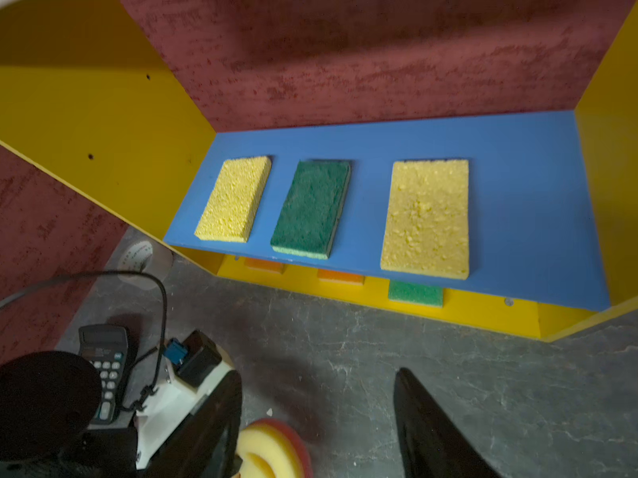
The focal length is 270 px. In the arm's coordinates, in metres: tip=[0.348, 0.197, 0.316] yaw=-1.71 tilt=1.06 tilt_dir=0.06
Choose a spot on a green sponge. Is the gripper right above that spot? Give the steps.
Green sponge: pixel (311, 208)
Going straight down, the gripper lands at: (389, 403)
Offset right in the picture: about -0.046 m
Offset up in the picture: about 0.179 m
Picture right, in the arm's axes = (cos(yaw), sin(yaw)) = (cos(-1.71), sin(-1.71)) = (-0.139, -0.990)
Picture up, in the arm's axes = (-sin(yaw), cos(yaw)) = (0.990, -0.139)
Move = offset right * picture right + offset up * picture up = -0.046 * (-0.139, -0.990) + 0.179 * (0.990, -0.139) = (0.184, 0.021) m
Target = tip + move = (0.348, 0.197) + (0.184, 0.021) = (0.532, 0.218) m
Distance to move = sqrt(0.184^2 + 0.021^2) = 0.185 m
Lined up (within 0.02 m)? 0.185 >= 0.02, so no
